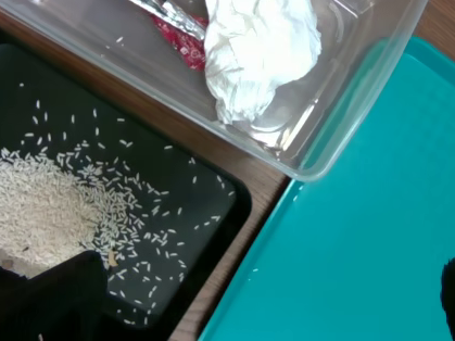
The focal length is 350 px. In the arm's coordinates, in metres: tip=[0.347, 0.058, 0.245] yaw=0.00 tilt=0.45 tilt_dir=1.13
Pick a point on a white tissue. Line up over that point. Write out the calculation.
White tissue: at (264, 36)
Where the gripper would land: (221, 169)
Offset right in the picture ≈ 0.031 m
Offset up in the picture ≈ 0.117 m
Picture right, in the arm's axes = (cos(yaw), sin(yaw)) = (cos(0.00), sin(0.00)) = (1.000, 0.000)
Picture up, in the arm's axes = (-sin(yaw), cos(yaw)) = (0.000, 1.000)
Move = offset right × picture right + offset up × picture up = 0.031 × (1.000, 0.000) + 0.117 × (0.000, 1.000) = (0.031, 0.117) m
Target = tip + move = (0.347, 0.058) + (0.031, 0.117) = (0.378, 0.175) m
Distance to move = √(0.031² + 0.117²) = 0.121 m
Lined up to begin with (within 0.02 m)? 0.121 ≥ 0.02, so no
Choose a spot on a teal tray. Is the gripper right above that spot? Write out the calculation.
Teal tray: at (450, 184)
Where the gripper would land: (221, 169)
Offset right in the picture ≈ 0.250 m
Offset up in the picture ≈ -0.018 m
Picture right, in the arm's axes = (cos(yaw), sin(yaw)) = (cos(0.00), sin(0.00)) = (1.000, 0.000)
Picture up, in the arm's axes = (-sin(yaw), cos(yaw)) = (0.000, 1.000)
Move = offset right × picture right + offset up × picture up = 0.250 × (1.000, 0.000) + (-0.018) × (0.000, 1.000) = (0.250, -0.018) m
Target = tip + move = (0.347, 0.058) + (0.250, -0.018) = (0.597, 0.040) m
Distance to move = √(0.250² + (-0.018)²) = 0.251 m
Lined up (within 0.02 m)? 0.251 ≥ 0.02, so no
